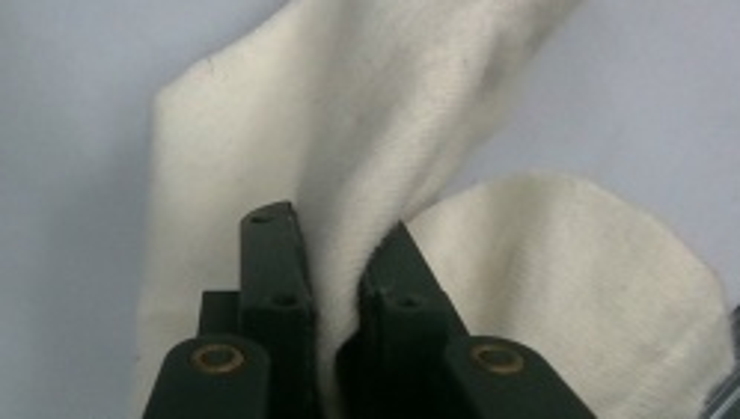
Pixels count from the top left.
[request] For the spot at (548, 138) and the cream-white cotton sock near (411, 123), which is farther from the camera?
[reply] The spot at (548, 138) is further.
[request] Checking: how far is the spot at (497, 84) from my camera right now?
[reply] 126 mm, roughly.
[request] Do you think the spot at (156, 295) or the spot at (432, 295) is closer to the camera?
[reply] The spot at (432, 295) sits closer.
[request] please estimate depth for the spot at (607, 117)
[reply] The spot at (607, 117) sits about 159 mm away.
[request] Give the depth of the spot at (521, 90) relative to the camera.
[reply] That's 153 mm.
